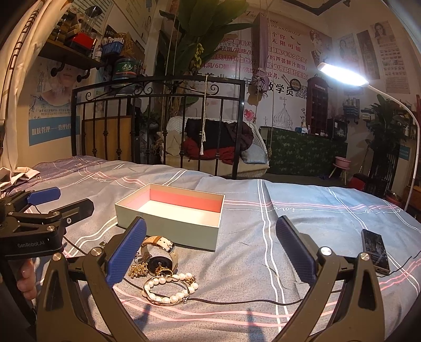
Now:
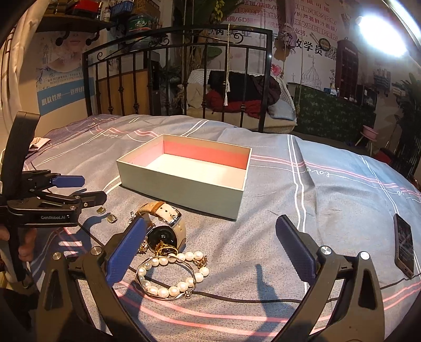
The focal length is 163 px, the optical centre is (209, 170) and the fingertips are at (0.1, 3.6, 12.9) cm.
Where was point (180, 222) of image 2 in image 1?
[174, 250]
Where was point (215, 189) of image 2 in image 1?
[196, 228]
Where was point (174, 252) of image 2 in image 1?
[170, 273]
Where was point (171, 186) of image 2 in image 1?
[161, 226]
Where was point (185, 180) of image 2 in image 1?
[171, 221]
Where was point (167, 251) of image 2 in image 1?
[164, 273]
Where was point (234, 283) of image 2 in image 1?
[218, 291]
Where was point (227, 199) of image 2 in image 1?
[207, 235]
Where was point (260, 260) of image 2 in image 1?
[236, 276]
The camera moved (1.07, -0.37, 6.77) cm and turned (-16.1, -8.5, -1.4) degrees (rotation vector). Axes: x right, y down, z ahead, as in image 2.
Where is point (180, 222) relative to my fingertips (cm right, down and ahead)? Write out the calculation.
Match in image 1: (174, 250)
Lens distortion: too large to triangulate
Estimated depth ≈ 14.7 cm
Right of the camera ≈ -2.8 cm
Down from the camera ≈ 5.0 cm
From the fingertips = (right, down, depth) - fingertips = (-2.8, 5.0, 14.7) - (0.1, 3.6, 12.9) = (-2.9, 1.4, 1.8) cm
Between the fingers? maybe
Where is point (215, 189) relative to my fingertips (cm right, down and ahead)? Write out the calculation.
Match in image 1: (196, 228)
Lens distortion: small
Without the rotation = (196, 228) rotated by (16.1, 8.5, 1.4) degrees = (220, 180)
Parallax in y = 180 - 189 = -9 px, too small to triangulate
Estimated depth ≈ 19.3 cm
Right of the camera = (x - centre x) * depth / focal length = (215 - 209) * 19.3 / 163 = 0.7 cm
Down from the camera = (y - centre y) * depth / focal length = (189 - 170) * 19.3 / 163 = 2.2 cm
From the fingertips = (right, down, depth) - fingertips = (0.7, 2.2, 19.3) - (0.1, 3.6, 12.9) = (0.6, -1.4, 6.4) cm
Between the fingers? no
